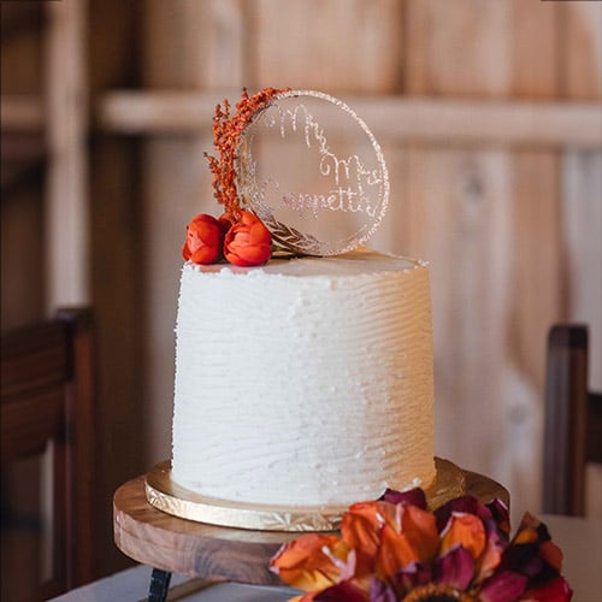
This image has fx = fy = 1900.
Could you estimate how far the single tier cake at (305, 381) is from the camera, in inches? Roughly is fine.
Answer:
57 inches
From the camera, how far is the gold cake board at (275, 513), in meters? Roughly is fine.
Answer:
1.44 meters
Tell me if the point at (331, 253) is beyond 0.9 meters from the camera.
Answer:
yes
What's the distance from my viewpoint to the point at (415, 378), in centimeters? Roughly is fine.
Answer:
150 centimeters
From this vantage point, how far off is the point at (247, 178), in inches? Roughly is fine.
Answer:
61 inches
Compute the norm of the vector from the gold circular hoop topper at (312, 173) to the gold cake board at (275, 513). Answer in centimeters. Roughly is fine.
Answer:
33 centimeters
